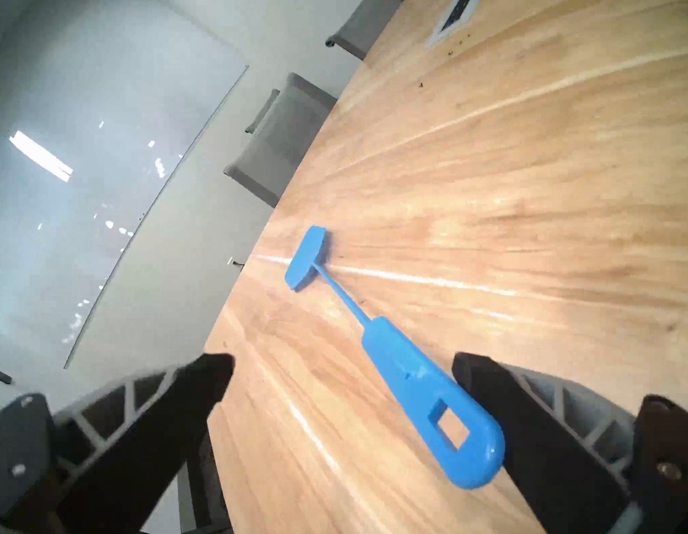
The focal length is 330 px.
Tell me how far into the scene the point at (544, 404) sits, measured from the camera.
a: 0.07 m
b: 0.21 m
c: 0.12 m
a
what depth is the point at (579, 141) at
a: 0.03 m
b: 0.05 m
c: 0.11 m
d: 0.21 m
d
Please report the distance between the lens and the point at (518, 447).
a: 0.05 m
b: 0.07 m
b
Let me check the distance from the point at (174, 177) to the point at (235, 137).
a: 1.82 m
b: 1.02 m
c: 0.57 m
c
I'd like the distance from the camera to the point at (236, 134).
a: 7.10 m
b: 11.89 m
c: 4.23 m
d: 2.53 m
d
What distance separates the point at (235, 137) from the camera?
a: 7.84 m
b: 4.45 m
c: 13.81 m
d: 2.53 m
d
